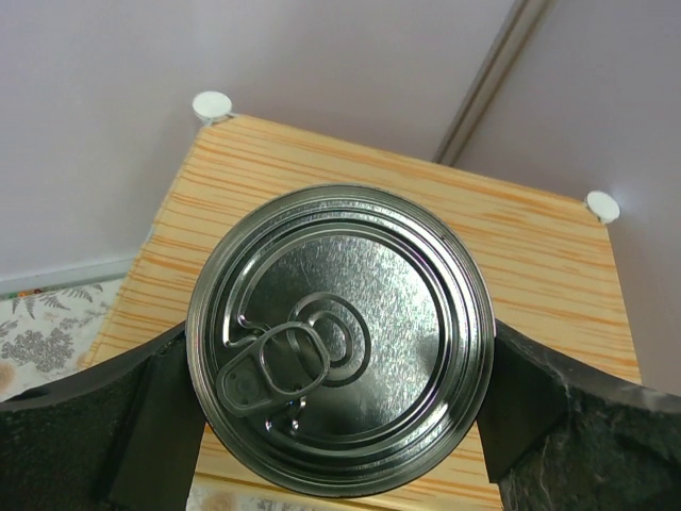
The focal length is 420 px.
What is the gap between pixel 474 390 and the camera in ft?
0.357

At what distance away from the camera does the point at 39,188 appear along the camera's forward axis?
0.463 metres

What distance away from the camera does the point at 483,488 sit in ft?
0.899

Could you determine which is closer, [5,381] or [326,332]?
[326,332]

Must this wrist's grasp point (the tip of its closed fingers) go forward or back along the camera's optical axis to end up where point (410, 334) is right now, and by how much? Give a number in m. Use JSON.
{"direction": "back", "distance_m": 0.035}

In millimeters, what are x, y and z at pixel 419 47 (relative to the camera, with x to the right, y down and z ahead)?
(85, -241, 469)

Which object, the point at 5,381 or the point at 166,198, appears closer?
the point at 166,198

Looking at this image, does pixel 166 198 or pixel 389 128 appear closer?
pixel 166 198

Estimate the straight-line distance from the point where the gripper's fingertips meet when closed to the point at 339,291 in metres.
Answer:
0.034

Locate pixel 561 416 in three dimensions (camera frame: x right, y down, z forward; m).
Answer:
(0.041, 0.029, 0.077)

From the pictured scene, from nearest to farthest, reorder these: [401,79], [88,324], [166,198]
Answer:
[166,198] → [401,79] → [88,324]

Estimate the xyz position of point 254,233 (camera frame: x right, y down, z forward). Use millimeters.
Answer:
(-25, -7, 116)

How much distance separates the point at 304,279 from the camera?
0.117 meters

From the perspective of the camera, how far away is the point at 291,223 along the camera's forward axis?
117mm

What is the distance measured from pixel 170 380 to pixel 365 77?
17.93 inches

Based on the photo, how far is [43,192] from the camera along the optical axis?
0.469 metres

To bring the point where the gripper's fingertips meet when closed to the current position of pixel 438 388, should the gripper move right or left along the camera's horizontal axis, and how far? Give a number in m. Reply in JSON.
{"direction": "right", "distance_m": 0.026}

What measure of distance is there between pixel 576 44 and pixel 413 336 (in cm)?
46.4

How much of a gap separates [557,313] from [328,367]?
30.6cm

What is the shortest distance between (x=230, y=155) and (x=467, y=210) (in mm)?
223

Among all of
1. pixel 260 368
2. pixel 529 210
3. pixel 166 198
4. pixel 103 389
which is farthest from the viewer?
pixel 529 210

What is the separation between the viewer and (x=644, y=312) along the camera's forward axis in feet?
1.360

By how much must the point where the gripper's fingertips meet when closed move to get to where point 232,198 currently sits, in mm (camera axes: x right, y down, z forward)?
(-92, -70, 197)

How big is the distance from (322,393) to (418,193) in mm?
306

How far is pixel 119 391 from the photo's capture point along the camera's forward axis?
7.7 cm

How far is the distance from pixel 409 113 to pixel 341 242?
0.492 meters

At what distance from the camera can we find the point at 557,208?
41.2 centimetres
